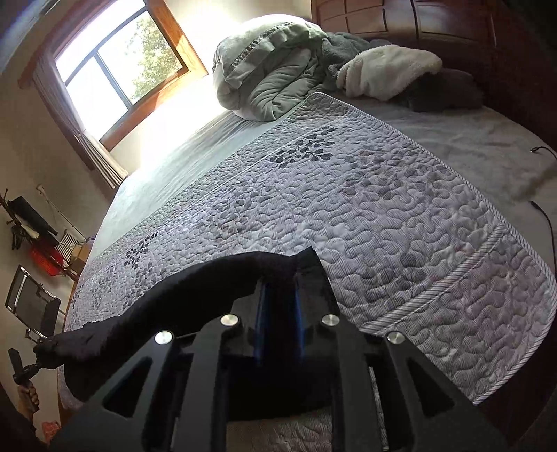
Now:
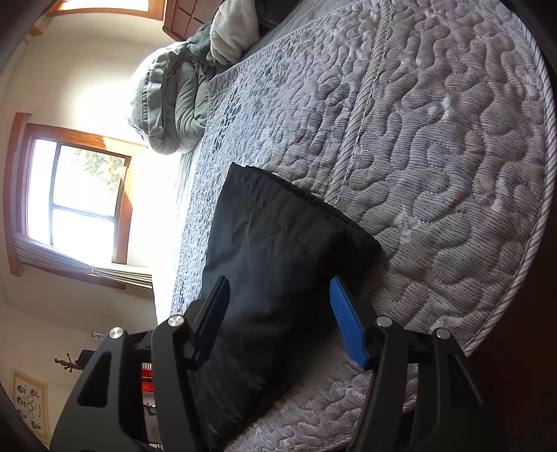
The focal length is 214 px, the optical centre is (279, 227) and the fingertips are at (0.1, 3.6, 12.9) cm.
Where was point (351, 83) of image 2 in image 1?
[428, 276]
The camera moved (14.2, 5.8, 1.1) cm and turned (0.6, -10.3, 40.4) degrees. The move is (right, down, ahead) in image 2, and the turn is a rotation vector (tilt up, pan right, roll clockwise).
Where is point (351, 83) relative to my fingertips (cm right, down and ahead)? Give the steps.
In image 1: (428, 276)
Lens distortion: too large to triangulate
Depth by eye: about 16.3 cm
Right of the camera: about 6.9 cm
Down from the camera: about -13.9 cm
From the fingertips = (right, down, depth) - fingertips = (6.9, -13.9, 16.3) - (0.1, 3.6, 12.9) = (6.8, -17.5, 3.4) cm
Would the fingertips close on that exact spot? no
